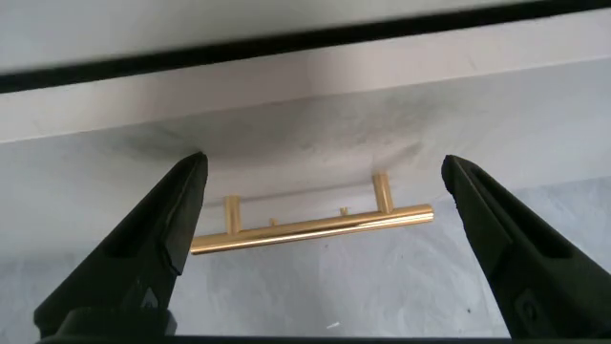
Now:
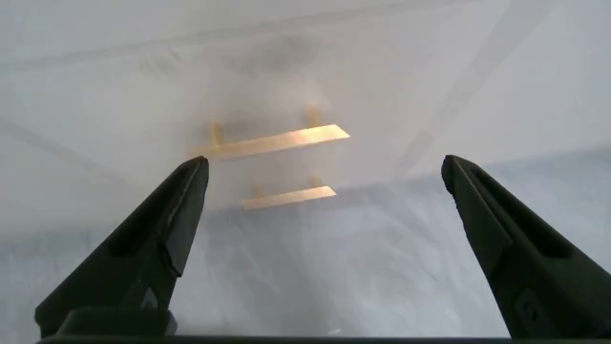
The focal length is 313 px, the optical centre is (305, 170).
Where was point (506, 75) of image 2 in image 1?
out of view
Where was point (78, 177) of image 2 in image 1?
[26, 228]
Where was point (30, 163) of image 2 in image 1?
out of view
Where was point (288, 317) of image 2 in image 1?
out of view
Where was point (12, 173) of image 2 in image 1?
out of view
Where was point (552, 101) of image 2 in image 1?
out of view
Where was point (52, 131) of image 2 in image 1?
out of view
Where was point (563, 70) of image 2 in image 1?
out of view
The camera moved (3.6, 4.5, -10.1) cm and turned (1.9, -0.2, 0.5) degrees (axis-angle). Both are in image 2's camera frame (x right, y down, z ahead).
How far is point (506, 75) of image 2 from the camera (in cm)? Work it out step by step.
Same point in image 1: out of view, so can't triangulate
Depth: about 32.9 cm
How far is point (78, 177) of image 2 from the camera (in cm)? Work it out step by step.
Same point in image 1: (26, 228)
Lens distortion: small
With the camera's turn undone = (26, 228) rotated by (-1.9, 0.2, -0.5) degrees = (27, 241)
Disparity in y = 241 - 177 = 64 px
Pixels from centre = 241 - 170 = 71 px
Depth = (focal length * move down - pixels from centre * move ahead) / disparity = (313 * 4.5 - 71 * (-10.1)) / 64 = (1408.5 - (-717.1)) / 64 = 2125.6 / 64 = 33.2 cm
